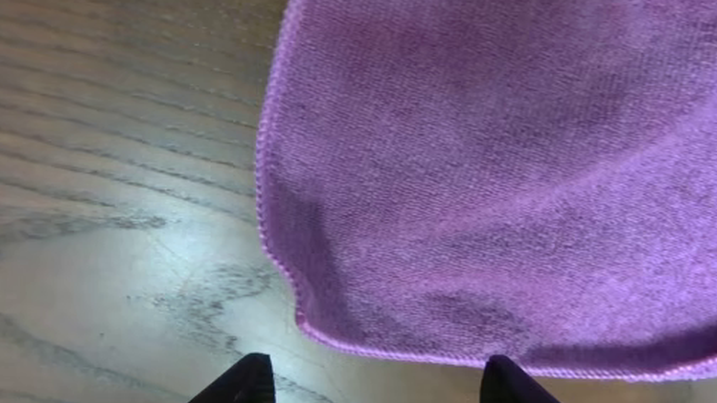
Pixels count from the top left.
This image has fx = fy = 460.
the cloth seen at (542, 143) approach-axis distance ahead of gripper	90 mm
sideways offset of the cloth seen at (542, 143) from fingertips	Right by 61 mm
